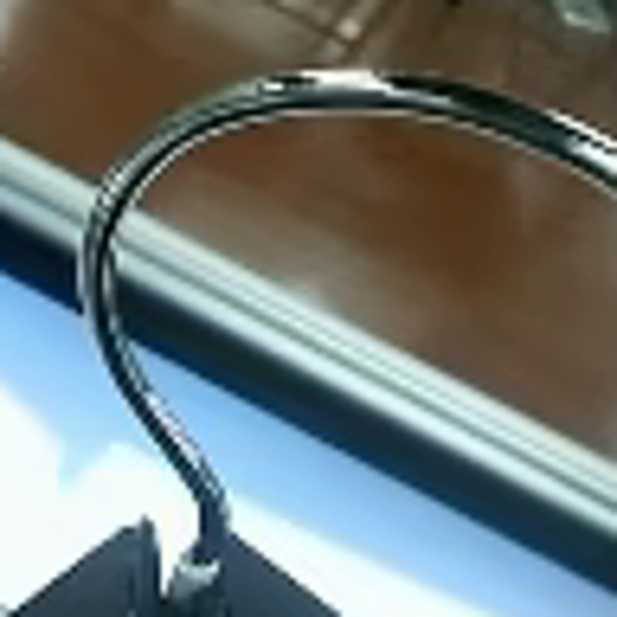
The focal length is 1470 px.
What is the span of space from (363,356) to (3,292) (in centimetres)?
24.1

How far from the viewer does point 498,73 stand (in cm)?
315.7

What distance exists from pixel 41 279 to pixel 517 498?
0.339m

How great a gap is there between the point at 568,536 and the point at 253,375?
237 mm

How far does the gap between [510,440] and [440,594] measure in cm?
13.5

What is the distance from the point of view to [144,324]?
0.918 meters

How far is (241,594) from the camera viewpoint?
0.149 metres

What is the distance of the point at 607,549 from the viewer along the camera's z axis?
39.70 inches

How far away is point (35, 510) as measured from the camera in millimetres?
776

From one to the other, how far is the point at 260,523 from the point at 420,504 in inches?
5.13

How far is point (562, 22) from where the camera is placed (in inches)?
136.27

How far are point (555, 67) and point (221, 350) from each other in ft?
8.189

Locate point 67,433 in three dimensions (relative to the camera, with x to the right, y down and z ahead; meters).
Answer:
(-0.135, 0.071, 0.825)

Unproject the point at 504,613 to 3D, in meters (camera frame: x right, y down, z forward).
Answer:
(0.117, 0.185, 0.918)

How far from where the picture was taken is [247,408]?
3.011 feet

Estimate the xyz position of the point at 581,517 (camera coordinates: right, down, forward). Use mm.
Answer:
(174, 136, 989)

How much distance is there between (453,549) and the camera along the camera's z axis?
3.057 feet

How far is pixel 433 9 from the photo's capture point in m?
3.207
